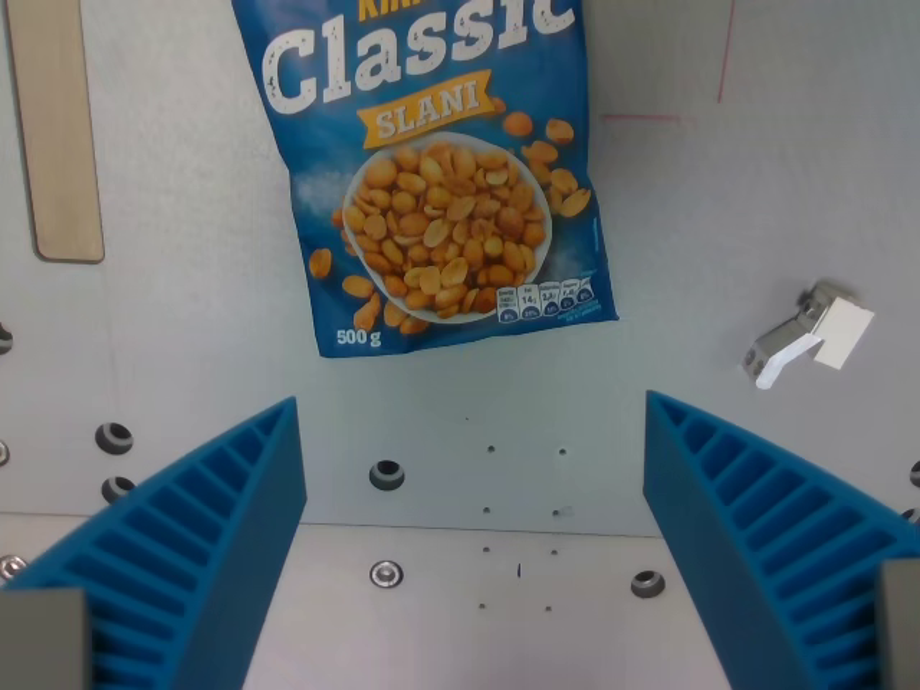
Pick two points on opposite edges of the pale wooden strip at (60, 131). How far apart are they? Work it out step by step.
True span ≈ 3.9 cm
Edges: (20, 135), (91, 128)
Apparent span = √((91 - 20)² + (135 - 128)²) = 71 px
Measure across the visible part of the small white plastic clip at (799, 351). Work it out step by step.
True span ≈ 7.3 cm
Edges: (762, 389), (854, 297)
Apparent span = √((854 - 762)² + (389 - 297)²) = 130 px
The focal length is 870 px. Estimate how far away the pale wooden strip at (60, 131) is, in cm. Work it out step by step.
Depth = focal length · true span / apparent span = 870 · 3.9 / 71 = 47.8 cm
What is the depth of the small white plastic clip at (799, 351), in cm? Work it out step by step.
Depth = focal length · true span / apparent span = 870 · 7.3 / 130 = 48.9 cm
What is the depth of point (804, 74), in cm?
46.0
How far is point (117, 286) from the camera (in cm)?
50.7
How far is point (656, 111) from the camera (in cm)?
46.6
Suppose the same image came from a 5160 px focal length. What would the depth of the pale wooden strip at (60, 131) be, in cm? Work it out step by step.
Depth = focal length · true span / apparent span = 5160 · 3.9 / 71 = 283.4 cm
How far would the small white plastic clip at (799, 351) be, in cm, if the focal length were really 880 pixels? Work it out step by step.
Depth = focal length · true span / apparent span = 880 · 7.3 / 130 = 49.4 cm
